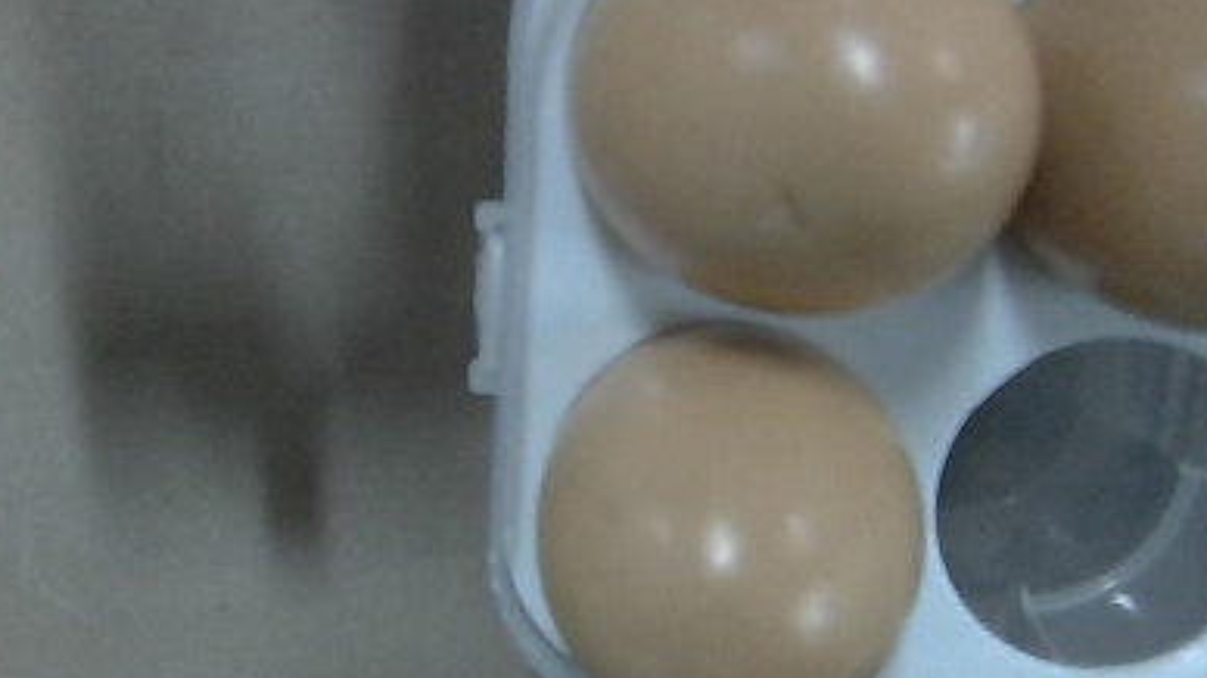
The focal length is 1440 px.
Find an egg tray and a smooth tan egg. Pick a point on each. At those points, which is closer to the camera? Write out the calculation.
Egg tray: pixel (1193, 636), depth ≈ 17.1 cm
Smooth tan egg: pixel (729, 496), depth ≈ 13.9 cm
Compare the depths: 13.9 < 17.1
Answer: smooth tan egg
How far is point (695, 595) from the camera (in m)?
0.138
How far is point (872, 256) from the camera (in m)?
0.132
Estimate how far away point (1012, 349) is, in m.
0.158
